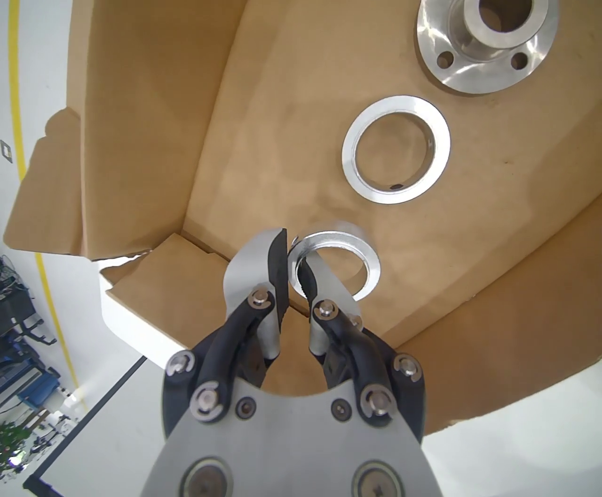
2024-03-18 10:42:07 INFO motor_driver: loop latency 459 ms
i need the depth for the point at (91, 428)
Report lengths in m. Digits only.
0.429
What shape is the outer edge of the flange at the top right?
Its outer edge is round.
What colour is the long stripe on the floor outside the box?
Yellow
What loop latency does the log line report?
The log line reports a loop latency of 459 ms.
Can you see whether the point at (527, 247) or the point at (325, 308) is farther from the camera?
point at (527, 247)
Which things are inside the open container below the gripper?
Two metal rings and a metal flange with holes in it are inside.
